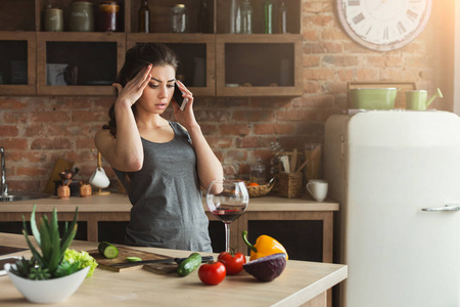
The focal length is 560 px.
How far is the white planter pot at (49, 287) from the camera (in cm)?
123.5
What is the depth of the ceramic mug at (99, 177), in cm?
356.1
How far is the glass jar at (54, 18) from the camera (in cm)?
350.4
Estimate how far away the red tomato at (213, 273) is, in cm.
139.0
